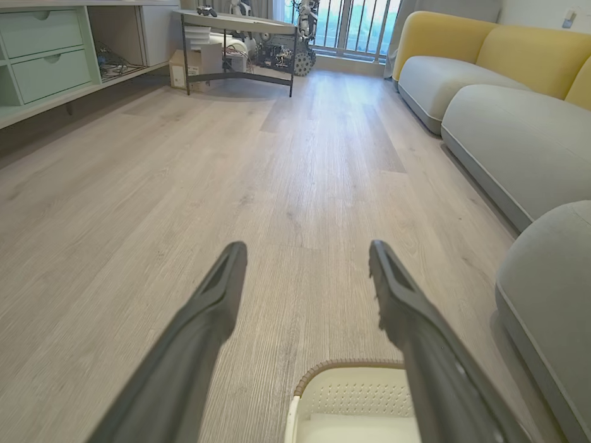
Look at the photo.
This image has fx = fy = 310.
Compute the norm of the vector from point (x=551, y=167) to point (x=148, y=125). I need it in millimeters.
1688
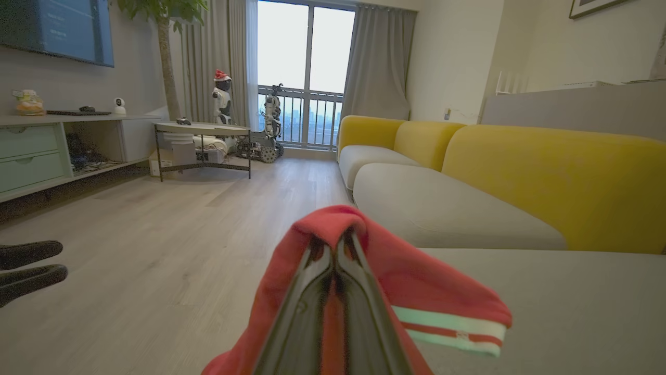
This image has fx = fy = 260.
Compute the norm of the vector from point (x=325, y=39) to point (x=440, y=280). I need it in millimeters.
4030
